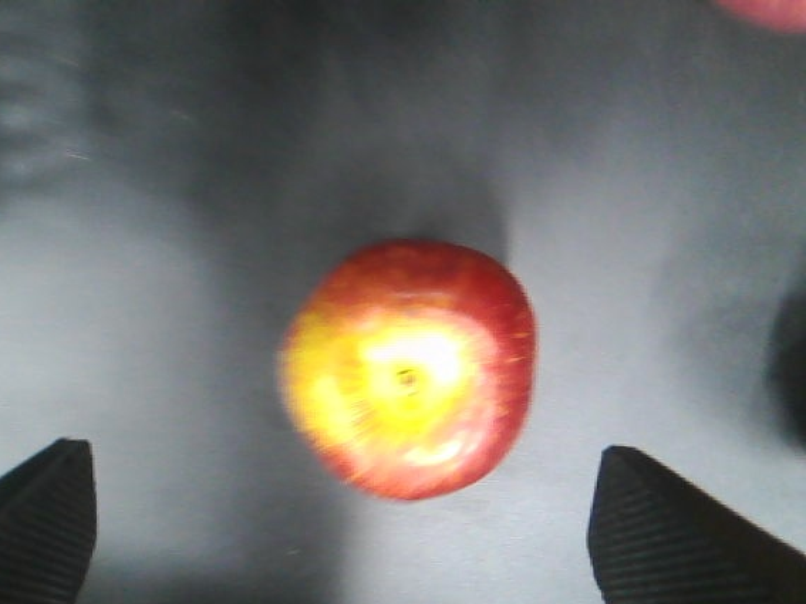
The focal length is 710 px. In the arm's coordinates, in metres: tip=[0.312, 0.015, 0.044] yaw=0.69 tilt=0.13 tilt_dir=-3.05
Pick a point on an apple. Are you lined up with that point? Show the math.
Apple: pixel (408, 370)
Spot straight below the gripper: (372, 364)
Gap right in the picture ≈ 0.009 m
Gap up in the picture ≈ -0.001 m
Picture right, in the arm's axes = (cos(yaw), sin(yaw)) = (cos(0.69), sin(0.69)) = (0.771, 0.637)
Picture up, in the arm's axes = (-sin(yaw), cos(yaw)) = (-0.637, 0.771)
Move = gap right · picture right + gap up · picture up = 0.009 · (0.771, 0.637) + (-0.001) · (-0.637, 0.771) = (0.008, 0.005) m
New position = tip + move = (0.312, 0.015) + (0.008, 0.005) = (0.320, 0.020) m
Length of the move = √(0.008² + 0.005²) = 0.009 m
Lined up (within 0.02 m)? 0.009 < 0.02, so yes
